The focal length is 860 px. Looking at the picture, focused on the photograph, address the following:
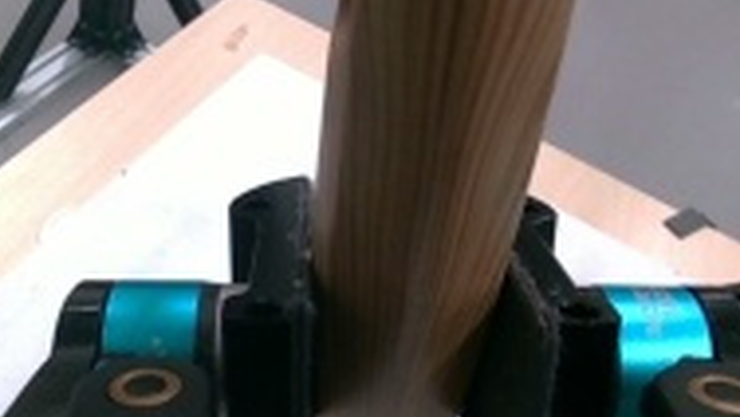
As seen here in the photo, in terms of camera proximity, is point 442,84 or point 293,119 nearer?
point 442,84

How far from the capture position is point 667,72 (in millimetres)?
2197

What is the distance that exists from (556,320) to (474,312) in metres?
0.011

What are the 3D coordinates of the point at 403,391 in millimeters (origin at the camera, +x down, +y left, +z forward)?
(20, -3, 92)

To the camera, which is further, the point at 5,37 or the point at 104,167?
the point at 5,37

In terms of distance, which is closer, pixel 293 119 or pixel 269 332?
pixel 269 332

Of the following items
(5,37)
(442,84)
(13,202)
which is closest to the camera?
(442,84)

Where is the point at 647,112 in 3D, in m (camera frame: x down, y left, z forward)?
(-0.224, -0.640, 2.044)

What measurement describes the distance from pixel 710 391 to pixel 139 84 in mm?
642

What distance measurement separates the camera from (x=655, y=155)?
1923 mm

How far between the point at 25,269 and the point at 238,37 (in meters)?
0.324

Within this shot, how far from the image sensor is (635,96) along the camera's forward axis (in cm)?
207.6

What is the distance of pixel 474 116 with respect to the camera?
0.236 ft

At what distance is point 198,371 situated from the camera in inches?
2.84

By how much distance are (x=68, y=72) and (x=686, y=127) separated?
1.386 meters

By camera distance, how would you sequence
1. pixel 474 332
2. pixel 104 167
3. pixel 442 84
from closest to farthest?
pixel 442 84, pixel 474 332, pixel 104 167

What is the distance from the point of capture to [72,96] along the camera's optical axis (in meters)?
1.513

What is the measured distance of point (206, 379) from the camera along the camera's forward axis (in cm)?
7.1

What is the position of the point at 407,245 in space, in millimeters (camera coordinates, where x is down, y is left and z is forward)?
(3, -3, 80)

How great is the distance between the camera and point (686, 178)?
1.895 meters

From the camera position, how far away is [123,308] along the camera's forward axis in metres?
0.085
